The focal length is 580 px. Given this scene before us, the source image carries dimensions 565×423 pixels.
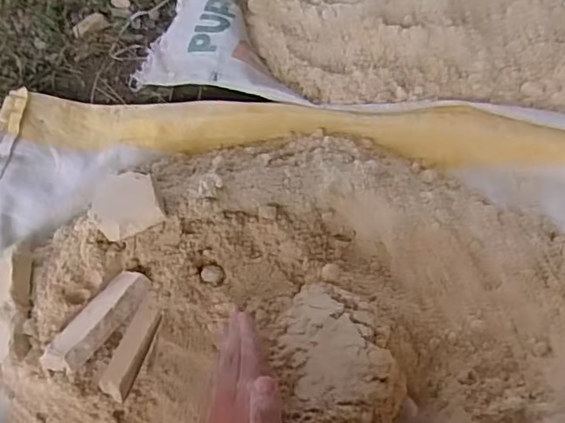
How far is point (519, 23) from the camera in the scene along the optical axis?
690 millimetres

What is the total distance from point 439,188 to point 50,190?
0.42 meters

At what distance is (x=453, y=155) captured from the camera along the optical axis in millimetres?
647

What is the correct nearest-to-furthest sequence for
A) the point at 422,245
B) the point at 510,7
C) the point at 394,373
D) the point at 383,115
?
the point at 394,373
the point at 422,245
the point at 383,115
the point at 510,7

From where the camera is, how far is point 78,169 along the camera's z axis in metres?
0.65

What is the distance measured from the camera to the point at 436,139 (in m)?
0.65

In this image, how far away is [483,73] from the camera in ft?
2.15

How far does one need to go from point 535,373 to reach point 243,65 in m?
0.46

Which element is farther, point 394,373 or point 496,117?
point 496,117

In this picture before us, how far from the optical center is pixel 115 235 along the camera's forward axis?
549 millimetres

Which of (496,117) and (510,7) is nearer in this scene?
(496,117)

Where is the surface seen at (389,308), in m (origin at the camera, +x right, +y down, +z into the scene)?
(0.099, 0.090, 0.535)

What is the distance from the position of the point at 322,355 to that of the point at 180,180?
24.7 centimetres

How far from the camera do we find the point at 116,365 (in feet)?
1.65

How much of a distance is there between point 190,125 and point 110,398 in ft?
1.02

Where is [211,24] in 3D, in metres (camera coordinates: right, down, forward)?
(-0.090, -0.237, 0.727)

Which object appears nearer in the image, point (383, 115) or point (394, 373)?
point (394, 373)

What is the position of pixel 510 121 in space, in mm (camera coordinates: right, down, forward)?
(244, -97, 616)

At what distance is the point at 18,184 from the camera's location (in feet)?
2.10

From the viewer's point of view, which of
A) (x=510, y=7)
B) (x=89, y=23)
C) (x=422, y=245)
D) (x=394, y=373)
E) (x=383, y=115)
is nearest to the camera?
(x=394, y=373)

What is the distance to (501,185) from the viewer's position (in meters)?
0.63

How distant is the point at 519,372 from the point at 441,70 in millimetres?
343

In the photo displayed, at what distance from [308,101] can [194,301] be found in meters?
0.27
